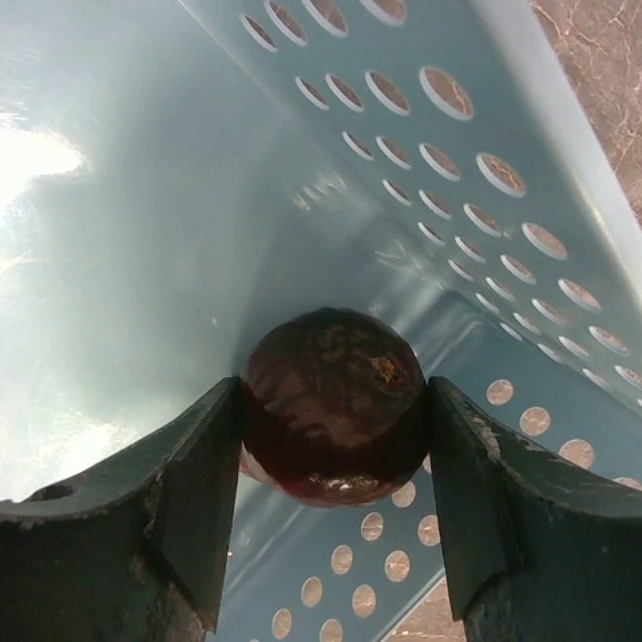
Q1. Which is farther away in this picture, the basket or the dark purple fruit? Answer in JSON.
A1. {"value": "dark purple fruit"}

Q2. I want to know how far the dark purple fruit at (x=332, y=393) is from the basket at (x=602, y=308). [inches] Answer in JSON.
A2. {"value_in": 2.4}

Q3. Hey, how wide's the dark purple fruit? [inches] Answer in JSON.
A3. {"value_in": 1.8}

